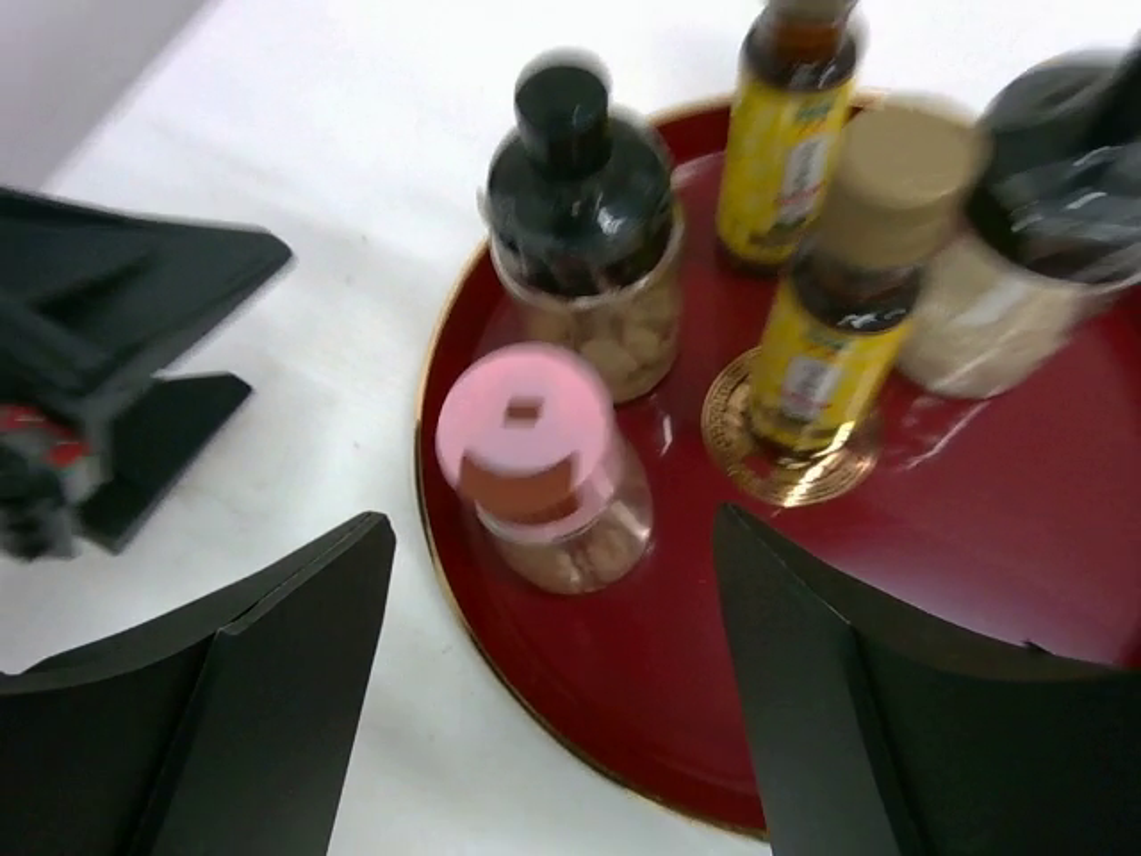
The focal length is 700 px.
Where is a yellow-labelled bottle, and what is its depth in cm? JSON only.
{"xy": [910, 164], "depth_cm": 14.4}
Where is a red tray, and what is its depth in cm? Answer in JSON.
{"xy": [992, 516], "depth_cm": 26.3}
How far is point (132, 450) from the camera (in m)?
0.260
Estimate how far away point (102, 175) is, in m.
0.393
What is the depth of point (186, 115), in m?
0.400
